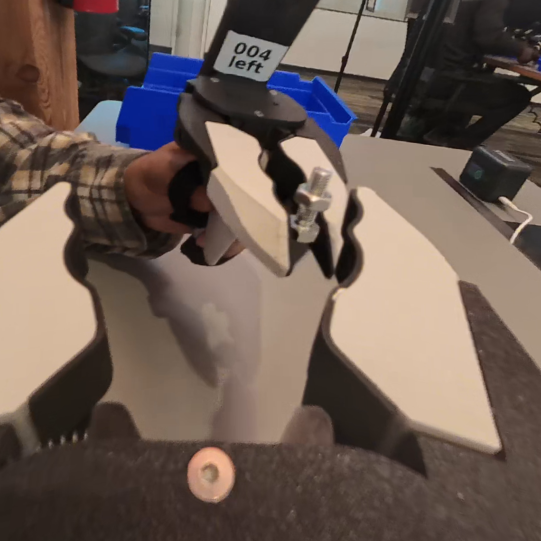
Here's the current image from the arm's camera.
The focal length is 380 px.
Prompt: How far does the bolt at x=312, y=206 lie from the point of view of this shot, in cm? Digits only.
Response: 15.2

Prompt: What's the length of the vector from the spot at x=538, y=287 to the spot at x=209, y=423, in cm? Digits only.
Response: 38.0

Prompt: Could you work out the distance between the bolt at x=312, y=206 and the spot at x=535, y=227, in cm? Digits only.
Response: 53.3

